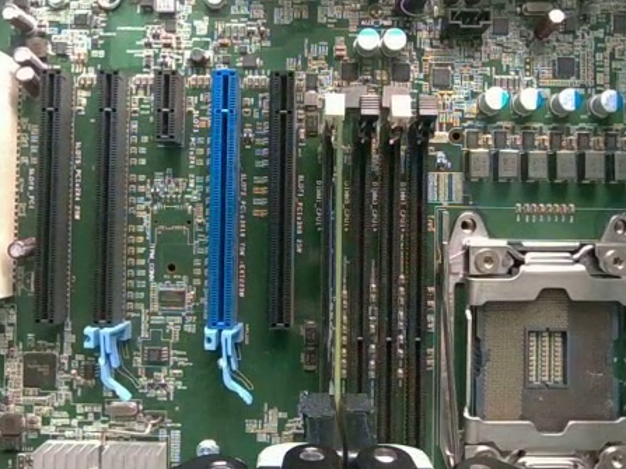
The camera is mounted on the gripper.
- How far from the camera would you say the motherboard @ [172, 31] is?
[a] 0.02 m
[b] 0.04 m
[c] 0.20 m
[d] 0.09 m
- c
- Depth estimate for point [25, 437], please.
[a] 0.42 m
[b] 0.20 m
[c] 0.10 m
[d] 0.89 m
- b
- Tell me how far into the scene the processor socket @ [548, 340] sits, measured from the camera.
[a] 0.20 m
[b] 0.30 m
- a
